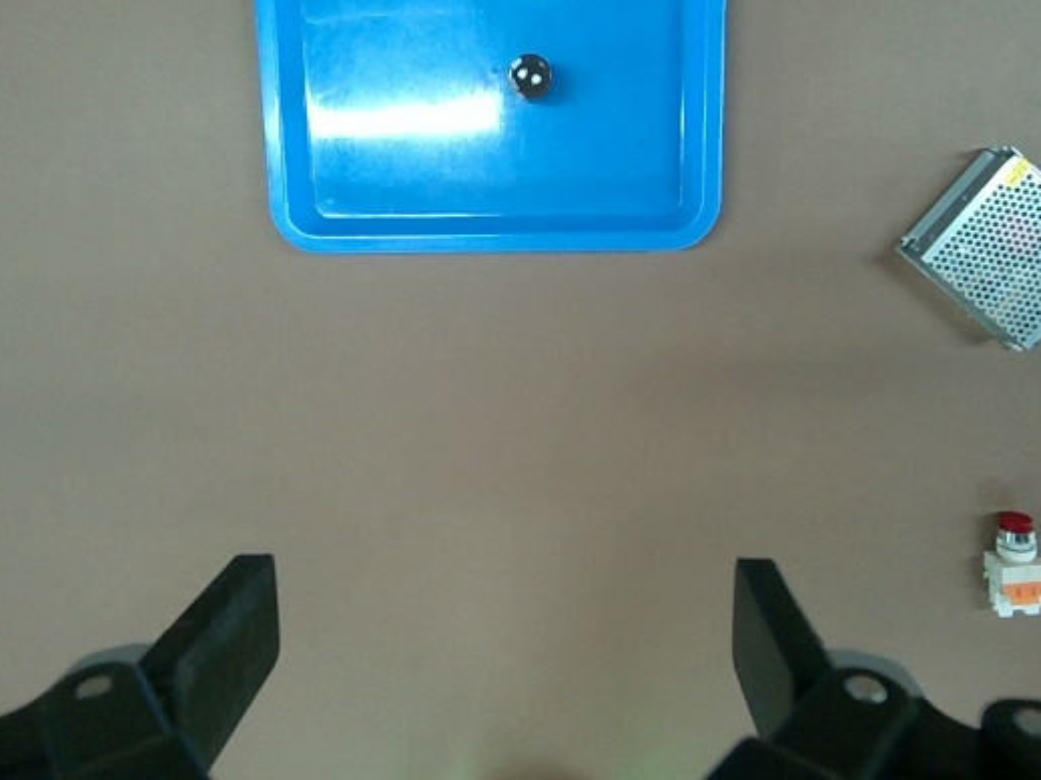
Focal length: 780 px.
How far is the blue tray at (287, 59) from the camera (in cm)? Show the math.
True size ~ 33.4 cm
Edges: (261, 69), (724, 55)
Apparent size = sqrt((724 - 261)**2 + (69 - 55)**2) = 463 px
Depth = focal length * true size / apparent size = 780 * 33.4 / 463 = 56.3 cm
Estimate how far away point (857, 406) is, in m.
0.617
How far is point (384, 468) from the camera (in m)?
0.637
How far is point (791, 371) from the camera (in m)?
0.614
